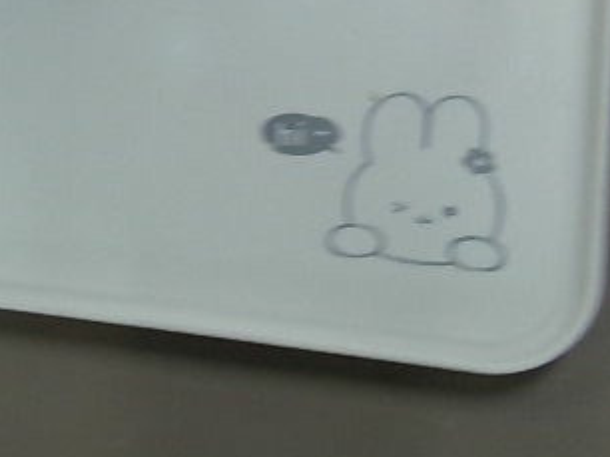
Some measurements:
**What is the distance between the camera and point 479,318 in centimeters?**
32

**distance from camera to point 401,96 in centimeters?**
34

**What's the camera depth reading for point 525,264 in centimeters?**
32

